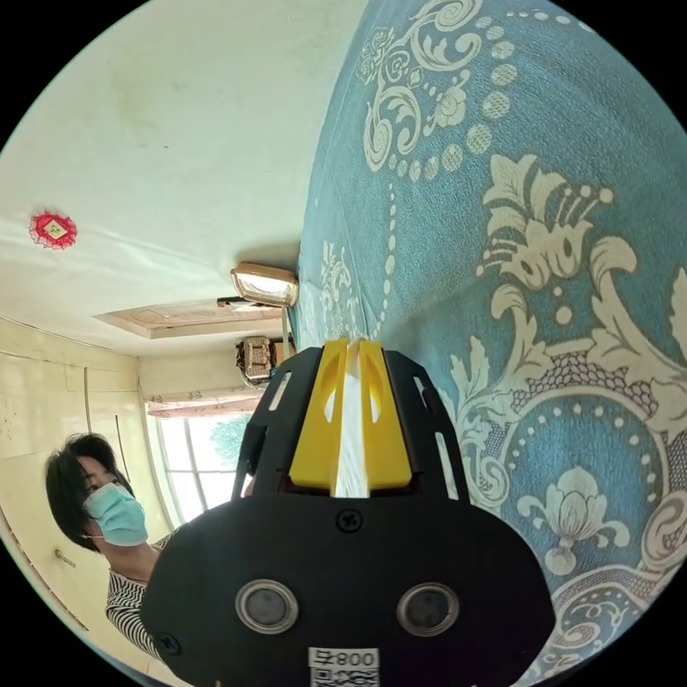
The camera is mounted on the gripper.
Of the two, the spot at column 293, row 238 and the spot at column 236, row 441, the one nearest the camera is the spot at column 293, row 238.
The spot at column 303, row 291 is at a depth of 112.3cm.
In terms of distance to the camera, between the spot at column 269, row 332 and the spot at column 326, row 305 the larger belongs to the spot at column 269, row 332.
The spot at column 434, row 308 appears at a camera distance of 17.3cm.
The spot at column 438, row 236 is at a depth of 15.6cm.
A straight line from the spot at column 438, row 236 to the spot at column 236, row 441 would be 474.9cm long.
The distance separating the spot at column 303, row 291 and the spot at column 326, row 305 is roughly 54.7cm.
